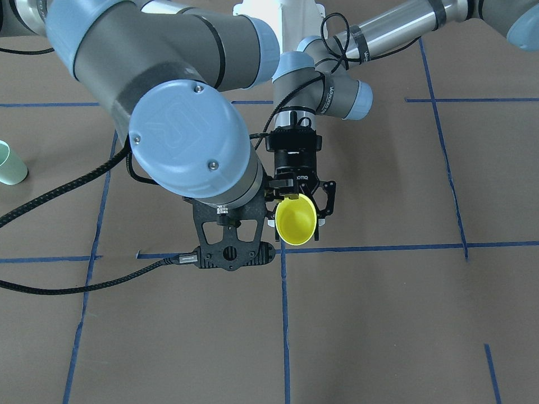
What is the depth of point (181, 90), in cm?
25.8
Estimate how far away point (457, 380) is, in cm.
74.4
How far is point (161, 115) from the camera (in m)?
0.26
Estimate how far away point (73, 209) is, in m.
0.85
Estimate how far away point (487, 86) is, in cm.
105.3
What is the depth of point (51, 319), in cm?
75.5
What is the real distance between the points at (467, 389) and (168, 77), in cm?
74.6
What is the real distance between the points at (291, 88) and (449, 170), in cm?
47.6
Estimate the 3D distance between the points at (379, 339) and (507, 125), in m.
0.64
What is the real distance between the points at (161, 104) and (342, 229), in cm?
64.0
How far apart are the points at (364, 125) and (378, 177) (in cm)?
14.6
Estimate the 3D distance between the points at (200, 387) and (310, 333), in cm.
22.6
